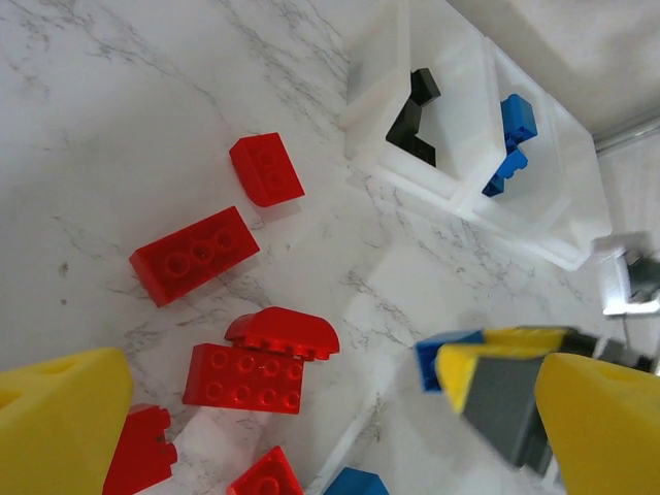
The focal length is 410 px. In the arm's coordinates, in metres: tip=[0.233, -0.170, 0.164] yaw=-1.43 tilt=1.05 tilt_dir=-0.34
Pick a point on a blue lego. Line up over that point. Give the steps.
Blue lego: at (427, 348)
Going straight down, the gripper lands at: (146, 382)
Offset right in the picture ~ 0.183 m
Offset up in the picture ~ 0.030 m
Picture right, in the arm's axes = (cos(yaw), sin(yaw)) = (cos(-1.43), sin(-1.43)) = (0.140, -0.990)
Picture up, in the arm's axes = (-sin(yaw), cos(yaw)) = (0.990, 0.140)
Move = offset right * picture right + offset up * picture up = 0.183 * (0.140, -0.990) + 0.030 * (0.990, 0.140) = (0.055, -0.177) m
Goal = tip + move = (0.233, -0.170) + (0.055, -0.177) = (0.288, -0.347) m
Length of the move = sqrt(0.055**2 + (-0.177)**2) = 0.185 m
Lined up before moving (within 0.02 m)? 0.185 >= 0.02, so no
